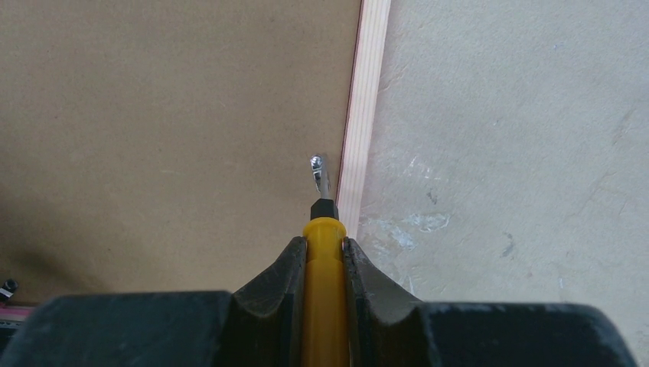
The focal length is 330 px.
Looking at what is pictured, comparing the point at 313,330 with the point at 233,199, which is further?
the point at 233,199

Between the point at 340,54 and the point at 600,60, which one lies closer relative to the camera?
the point at 340,54

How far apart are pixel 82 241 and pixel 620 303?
1.253ft

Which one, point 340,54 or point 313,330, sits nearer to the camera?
point 313,330

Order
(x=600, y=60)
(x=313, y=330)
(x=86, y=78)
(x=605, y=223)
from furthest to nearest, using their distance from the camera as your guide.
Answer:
(x=605, y=223) → (x=600, y=60) → (x=86, y=78) → (x=313, y=330)

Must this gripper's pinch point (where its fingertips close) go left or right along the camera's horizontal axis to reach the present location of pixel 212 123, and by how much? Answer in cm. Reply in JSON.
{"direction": "left", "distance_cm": 6.5}

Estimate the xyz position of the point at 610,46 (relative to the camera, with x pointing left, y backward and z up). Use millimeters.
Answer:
(-176, -206, 89)

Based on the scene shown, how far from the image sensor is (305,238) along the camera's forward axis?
13.6 centimetres

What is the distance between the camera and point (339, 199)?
0.214 metres

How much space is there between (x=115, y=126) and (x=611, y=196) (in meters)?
0.324

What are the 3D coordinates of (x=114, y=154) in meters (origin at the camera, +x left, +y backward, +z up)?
(0.123, -0.187, 0.019)

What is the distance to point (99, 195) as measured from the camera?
7.55 inches

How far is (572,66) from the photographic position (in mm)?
207

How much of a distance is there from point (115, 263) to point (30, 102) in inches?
3.95

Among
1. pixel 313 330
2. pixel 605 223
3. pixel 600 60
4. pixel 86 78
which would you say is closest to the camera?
pixel 313 330

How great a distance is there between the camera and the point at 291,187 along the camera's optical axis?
0.200 meters

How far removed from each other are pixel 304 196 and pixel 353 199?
33 millimetres

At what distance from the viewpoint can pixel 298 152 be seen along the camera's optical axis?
195mm

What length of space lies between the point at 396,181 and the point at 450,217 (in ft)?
0.153

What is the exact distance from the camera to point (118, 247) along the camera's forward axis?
0.200 m

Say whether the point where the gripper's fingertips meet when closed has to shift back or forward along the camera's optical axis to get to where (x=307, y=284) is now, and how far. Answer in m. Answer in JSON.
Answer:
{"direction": "back", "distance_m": 0.040}

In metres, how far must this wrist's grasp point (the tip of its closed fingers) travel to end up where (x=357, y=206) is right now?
0.073

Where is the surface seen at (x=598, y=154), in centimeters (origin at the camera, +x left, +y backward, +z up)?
(-18.2, -22.3, 2.3)

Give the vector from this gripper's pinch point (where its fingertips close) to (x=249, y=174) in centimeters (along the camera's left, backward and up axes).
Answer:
(4.6, -4.7, 3.4)

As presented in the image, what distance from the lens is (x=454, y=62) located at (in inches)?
7.90

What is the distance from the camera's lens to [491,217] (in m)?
0.227

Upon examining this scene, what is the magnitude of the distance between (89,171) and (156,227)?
4.8 centimetres
